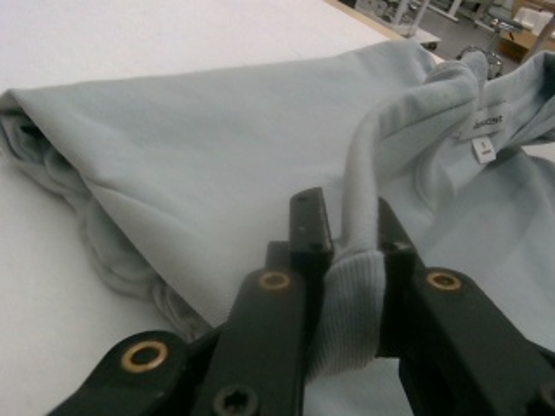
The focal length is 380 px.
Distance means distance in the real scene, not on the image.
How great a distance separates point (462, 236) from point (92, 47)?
10.43 inches

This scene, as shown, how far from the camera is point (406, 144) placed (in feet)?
0.542

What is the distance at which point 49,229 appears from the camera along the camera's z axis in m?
0.147

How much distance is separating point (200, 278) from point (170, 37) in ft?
0.850

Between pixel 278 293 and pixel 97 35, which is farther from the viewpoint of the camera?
pixel 97 35

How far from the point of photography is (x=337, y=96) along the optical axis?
25.9 centimetres

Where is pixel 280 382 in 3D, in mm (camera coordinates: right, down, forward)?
(0, 24, 51)

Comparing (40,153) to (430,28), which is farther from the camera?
(430,28)

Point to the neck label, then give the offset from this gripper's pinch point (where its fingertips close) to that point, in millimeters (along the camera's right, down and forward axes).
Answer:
(484,143), offset (97, -43, 86)

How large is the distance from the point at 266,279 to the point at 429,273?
32mm

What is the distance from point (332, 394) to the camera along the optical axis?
10.9 cm

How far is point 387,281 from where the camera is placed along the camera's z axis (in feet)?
0.243

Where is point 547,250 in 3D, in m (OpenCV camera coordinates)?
(0.162, 0.026, 0.216)

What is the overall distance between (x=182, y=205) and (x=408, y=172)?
0.106m

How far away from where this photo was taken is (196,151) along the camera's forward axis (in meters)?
0.181

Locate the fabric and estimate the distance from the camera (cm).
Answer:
[354, 286], 7.4 cm

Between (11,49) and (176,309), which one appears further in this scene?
(11,49)

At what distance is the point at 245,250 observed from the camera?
0.139 meters

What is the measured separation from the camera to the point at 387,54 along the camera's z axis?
0.313 meters
